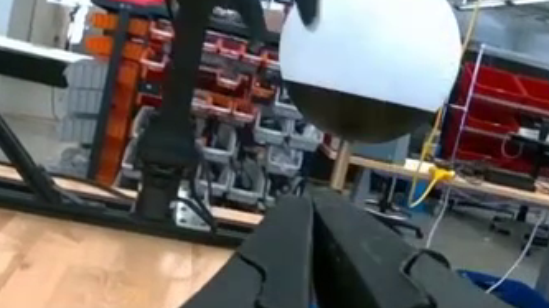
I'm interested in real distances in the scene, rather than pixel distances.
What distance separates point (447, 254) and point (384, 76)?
328.4 centimetres

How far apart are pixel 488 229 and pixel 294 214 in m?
4.751

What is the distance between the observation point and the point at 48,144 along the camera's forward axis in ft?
12.551

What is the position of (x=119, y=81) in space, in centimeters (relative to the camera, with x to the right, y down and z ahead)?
(-74.8, -35.1, 252.2)

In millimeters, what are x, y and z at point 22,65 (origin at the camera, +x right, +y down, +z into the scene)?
(-1869, -659, 3831)

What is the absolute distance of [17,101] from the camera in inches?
159.96

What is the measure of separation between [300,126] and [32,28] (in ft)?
11.239

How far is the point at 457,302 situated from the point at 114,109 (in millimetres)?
2637

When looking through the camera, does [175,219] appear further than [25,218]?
Yes

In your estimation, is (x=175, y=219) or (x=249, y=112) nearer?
(x=175, y=219)

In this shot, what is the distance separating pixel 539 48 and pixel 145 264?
526.1 centimetres

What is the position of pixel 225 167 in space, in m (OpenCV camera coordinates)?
(-0.222, 0.055, 2.372)

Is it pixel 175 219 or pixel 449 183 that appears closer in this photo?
pixel 175 219

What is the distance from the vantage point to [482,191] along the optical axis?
246.2 cm

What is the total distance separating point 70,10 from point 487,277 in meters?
3.987

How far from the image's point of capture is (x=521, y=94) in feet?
13.409

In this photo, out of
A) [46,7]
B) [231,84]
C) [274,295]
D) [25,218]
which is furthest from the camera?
[46,7]

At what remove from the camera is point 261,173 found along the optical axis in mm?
2410

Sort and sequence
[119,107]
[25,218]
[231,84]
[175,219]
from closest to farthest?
[25,218] → [175,219] → [231,84] → [119,107]

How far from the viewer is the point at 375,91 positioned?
20.58 inches

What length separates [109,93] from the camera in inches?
101.25

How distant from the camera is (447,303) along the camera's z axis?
0.206 feet

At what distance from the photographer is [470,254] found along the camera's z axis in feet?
12.031
